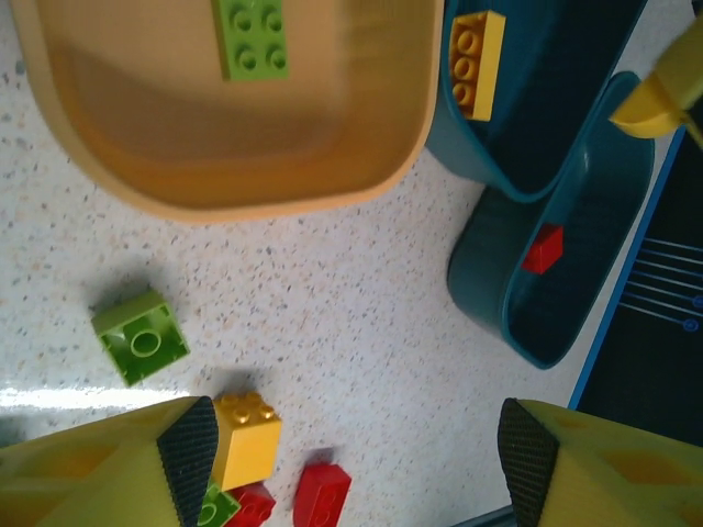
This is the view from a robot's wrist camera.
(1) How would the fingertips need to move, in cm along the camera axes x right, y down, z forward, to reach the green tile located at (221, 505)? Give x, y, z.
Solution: [-7.8, 10.9, 15.7]
